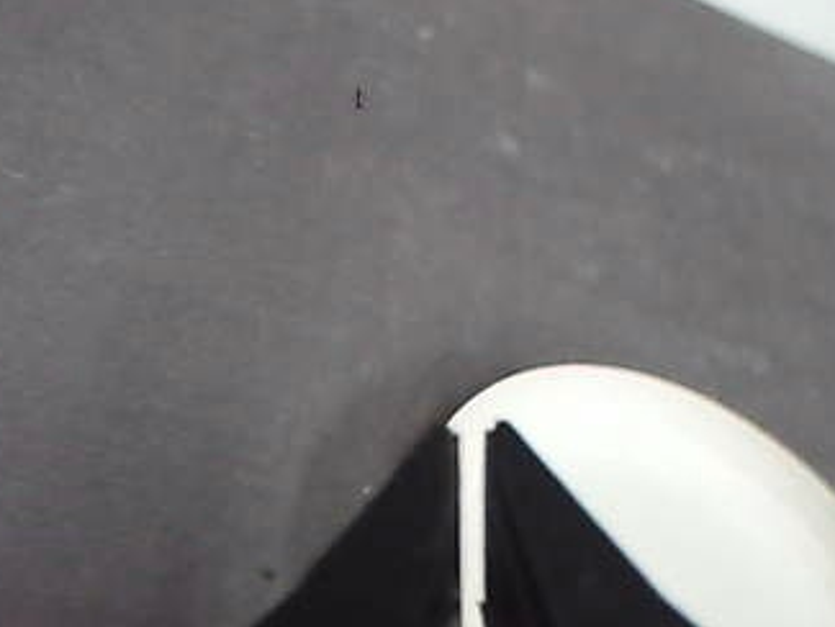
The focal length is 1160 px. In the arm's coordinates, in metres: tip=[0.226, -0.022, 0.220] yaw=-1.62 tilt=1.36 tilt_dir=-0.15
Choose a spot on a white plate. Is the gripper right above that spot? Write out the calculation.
White plate: at (738, 566)
Spot straight below the gripper: below the picture
Offset right in the picture ≈ 0.192 m
Offset up in the picture ≈ 0.183 m
Picture right, in the arm's axes = (cos(yaw), sin(yaw)) = (cos(-1.62), sin(-1.62)) = (-0.049, -0.999)
Picture up, in the arm's axes = (-sin(yaw), cos(yaw)) = (0.999, -0.049)
Move = offset right * picture right + offset up * picture up = 0.192 * (-0.049, -0.999) + 0.183 * (0.999, -0.049) = (0.173, -0.201) m
Target = tip + move = (0.226, -0.022) + (0.173, -0.201) = (0.399, -0.223) m
Distance to move = sqrt(0.173^2 + (-0.201)^2) = 0.265 m
Lined up (within 0.02 m)? 0.265 >= 0.02, so no
